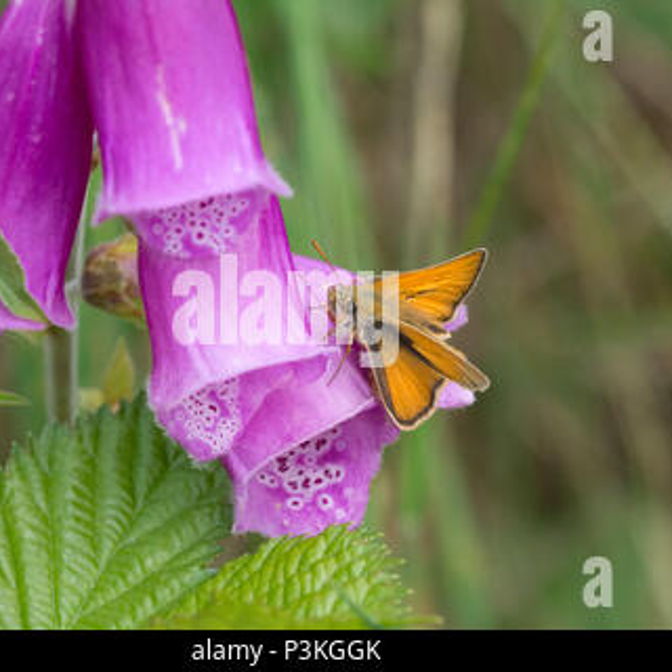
Of the serrated leaf near <303, 586> and the flower stem near <59, 374>, the one with the larger depth is the flower stem.
The camera is separated from the purple foxglove bell near <318, 439> by 245 mm.
Looking through the camera, the spot at pixel <360, 450> is about 247 mm away.
The butterfly near <410, 332> lies at roughly 245 mm from the camera.
The real-world distance between the flower stem near <59, 374> and the serrated leaf near <303, 586> is approximately 62 mm.
Judging by eye, the spot at pixel <387, 400> is 237 mm from the camera.
From where the picture was taken, the spot at pixel <339, 496> is about 244 mm away.
The camera sees the spot at pixel <181, 70> at a depth of 226 mm.
